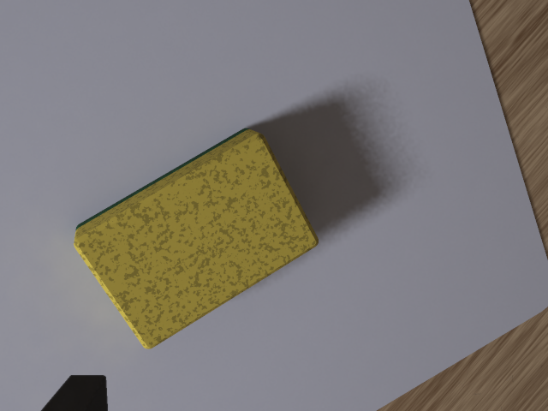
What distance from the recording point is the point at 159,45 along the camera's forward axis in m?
0.270

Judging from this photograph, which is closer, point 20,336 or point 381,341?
point 20,336

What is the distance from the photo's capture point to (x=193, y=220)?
0.263m

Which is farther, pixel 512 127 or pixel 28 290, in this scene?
pixel 512 127

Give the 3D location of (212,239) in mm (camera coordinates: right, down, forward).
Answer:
(-28, 15, 267)

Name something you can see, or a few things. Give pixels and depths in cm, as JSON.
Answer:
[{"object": "sponge", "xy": [196, 236], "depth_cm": 26.5}]

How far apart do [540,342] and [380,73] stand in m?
0.202

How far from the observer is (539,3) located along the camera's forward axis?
0.320 metres

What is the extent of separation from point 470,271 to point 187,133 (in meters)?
0.182

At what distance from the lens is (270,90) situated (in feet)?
0.947

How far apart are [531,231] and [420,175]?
0.084 m

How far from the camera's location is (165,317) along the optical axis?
26.9cm

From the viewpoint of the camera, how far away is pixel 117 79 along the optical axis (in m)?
0.268

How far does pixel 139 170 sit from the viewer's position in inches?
11.00

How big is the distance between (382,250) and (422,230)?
0.085 feet

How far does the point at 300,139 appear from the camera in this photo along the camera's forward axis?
29.8cm

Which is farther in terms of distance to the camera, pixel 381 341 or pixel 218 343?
pixel 381 341

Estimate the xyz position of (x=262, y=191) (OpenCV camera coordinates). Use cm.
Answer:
(-0.5, -0.6, 26.9)
